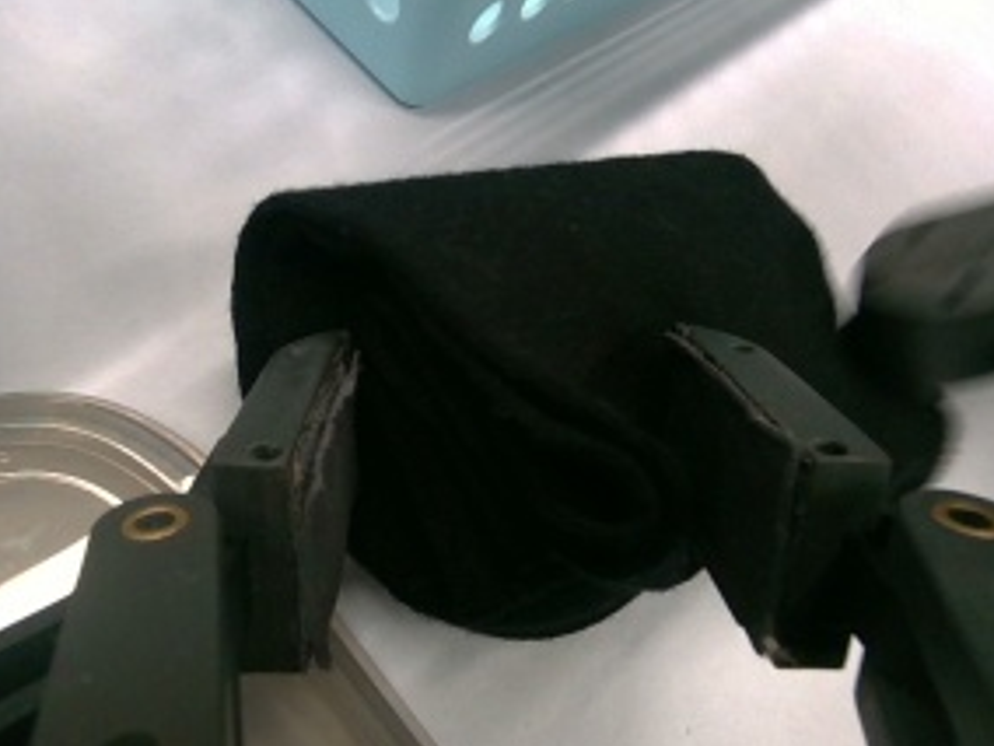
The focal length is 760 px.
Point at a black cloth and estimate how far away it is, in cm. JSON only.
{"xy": [509, 278], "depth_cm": 9.5}
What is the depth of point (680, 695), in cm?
12.1
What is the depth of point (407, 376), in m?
0.095
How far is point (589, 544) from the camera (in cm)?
9.0
